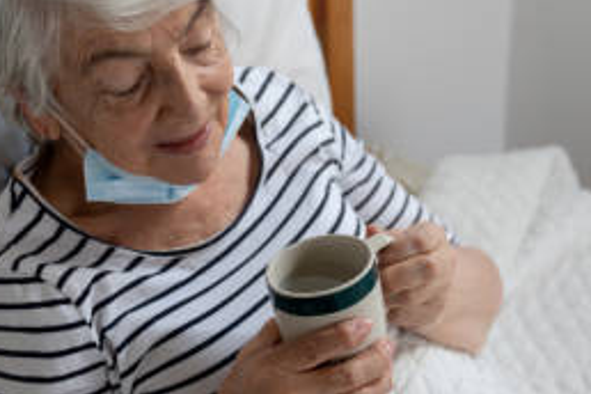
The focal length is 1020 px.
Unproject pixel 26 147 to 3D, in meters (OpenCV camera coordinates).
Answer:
(-0.32, -0.06, 1.22)

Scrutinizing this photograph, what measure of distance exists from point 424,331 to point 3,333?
18.3 inches

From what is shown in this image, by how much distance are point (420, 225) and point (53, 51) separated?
1.34 feet

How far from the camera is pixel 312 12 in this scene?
1.77 metres

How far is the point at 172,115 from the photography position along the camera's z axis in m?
1.01

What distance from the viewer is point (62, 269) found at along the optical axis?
1023 millimetres

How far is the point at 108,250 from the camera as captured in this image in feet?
3.49

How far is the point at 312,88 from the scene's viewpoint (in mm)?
1539

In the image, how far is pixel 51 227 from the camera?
106 centimetres

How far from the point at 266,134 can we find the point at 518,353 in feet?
1.55

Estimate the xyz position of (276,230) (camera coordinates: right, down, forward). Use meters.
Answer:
(-0.02, 0.04, 1.15)

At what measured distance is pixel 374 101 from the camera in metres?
2.12

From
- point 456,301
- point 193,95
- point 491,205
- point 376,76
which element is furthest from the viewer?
point 376,76

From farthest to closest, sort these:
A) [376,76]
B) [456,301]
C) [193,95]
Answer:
[376,76], [456,301], [193,95]

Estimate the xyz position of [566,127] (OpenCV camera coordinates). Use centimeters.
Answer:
(65, -17, 241)

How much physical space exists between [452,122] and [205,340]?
1.41 metres

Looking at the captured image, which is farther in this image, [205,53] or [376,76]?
[376,76]

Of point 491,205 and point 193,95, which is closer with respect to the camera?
point 193,95

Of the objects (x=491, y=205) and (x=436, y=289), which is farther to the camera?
(x=491, y=205)

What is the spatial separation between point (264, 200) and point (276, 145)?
0.08 meters

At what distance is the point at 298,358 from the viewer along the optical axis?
84 cm

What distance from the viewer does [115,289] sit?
105 cm

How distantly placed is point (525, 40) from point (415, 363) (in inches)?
56.7
